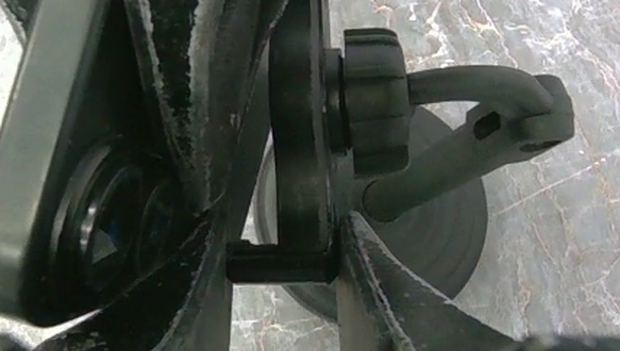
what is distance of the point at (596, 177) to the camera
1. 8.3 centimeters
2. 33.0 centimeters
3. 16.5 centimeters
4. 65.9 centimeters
2.
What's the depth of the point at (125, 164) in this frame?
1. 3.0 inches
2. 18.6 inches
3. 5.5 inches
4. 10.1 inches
1.
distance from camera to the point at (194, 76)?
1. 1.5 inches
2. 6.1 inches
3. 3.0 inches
3.
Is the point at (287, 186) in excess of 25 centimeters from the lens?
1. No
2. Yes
1.
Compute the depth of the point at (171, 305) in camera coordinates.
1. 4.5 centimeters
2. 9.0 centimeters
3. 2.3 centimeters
2.
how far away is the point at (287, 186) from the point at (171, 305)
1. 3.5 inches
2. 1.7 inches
2.
